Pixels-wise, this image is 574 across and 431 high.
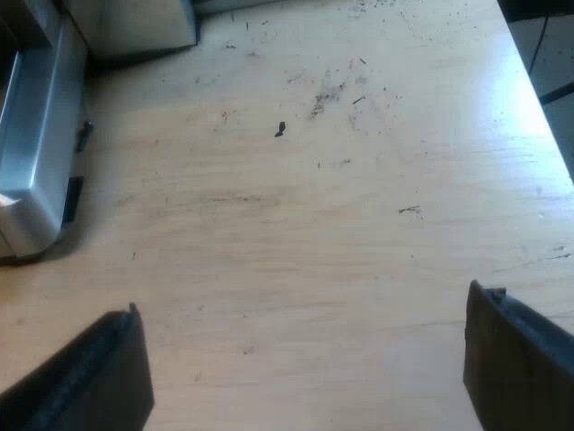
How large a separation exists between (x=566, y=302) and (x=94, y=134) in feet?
1.044

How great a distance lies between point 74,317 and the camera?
12.64 inches

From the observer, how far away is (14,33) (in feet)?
1.185

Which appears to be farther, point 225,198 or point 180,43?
point 180,43

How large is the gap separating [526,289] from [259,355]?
0.460ft

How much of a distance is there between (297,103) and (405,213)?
116mm

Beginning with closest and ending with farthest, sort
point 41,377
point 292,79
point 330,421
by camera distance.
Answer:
point 41,377 < point 330,421 < point 292,79

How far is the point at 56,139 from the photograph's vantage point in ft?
1.133

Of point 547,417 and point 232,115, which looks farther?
point 232,115

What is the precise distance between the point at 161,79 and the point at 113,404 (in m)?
0.365

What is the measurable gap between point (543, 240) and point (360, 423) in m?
0.137

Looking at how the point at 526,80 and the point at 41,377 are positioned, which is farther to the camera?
the point at 526,80

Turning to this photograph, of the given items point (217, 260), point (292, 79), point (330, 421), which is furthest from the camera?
point (292, 79)

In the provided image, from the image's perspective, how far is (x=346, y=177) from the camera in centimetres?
34.2

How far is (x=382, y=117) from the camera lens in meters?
0.364

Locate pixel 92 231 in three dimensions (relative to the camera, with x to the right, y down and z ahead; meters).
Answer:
(-0.121, 0.010, 0.354)

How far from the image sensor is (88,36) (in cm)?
41.4

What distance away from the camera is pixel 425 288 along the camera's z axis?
11.53 inches

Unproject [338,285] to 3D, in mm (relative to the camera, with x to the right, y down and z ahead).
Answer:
(28, 38, 302)

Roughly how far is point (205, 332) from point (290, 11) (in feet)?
0.871

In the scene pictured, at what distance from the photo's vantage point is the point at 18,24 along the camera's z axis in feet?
1.171

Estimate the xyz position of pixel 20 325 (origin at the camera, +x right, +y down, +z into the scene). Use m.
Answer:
(-0.152, 0.063, 0.325)

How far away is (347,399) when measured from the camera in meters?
0.268
